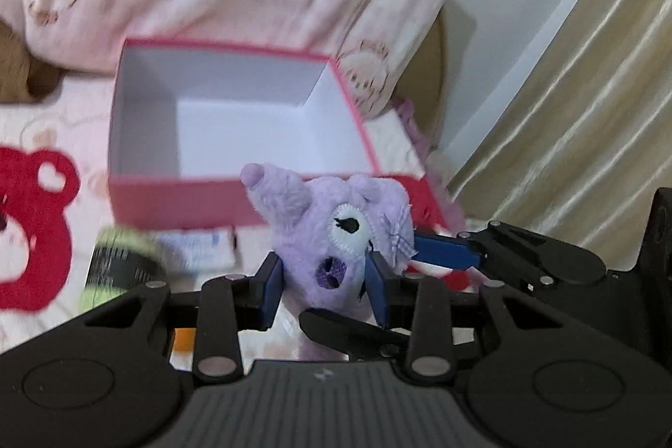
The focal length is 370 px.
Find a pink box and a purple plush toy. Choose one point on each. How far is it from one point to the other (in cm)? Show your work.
Pink box: pixel (197, 111), depth ≈ 48.4 cm
Purple plush toy: pixel (324, 224), depth ≈ 15.6 cm
Difference in the image plane ≈ 21.0 cm
Depth difference = 48.4 - 15.6 = 32.8 cm
Distance = √(difference in the image plane² + depth difference²) = √(21.0² + 32.8²) = 38.9 cm
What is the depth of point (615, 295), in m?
0.131
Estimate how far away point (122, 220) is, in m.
0.334
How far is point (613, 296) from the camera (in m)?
0.131
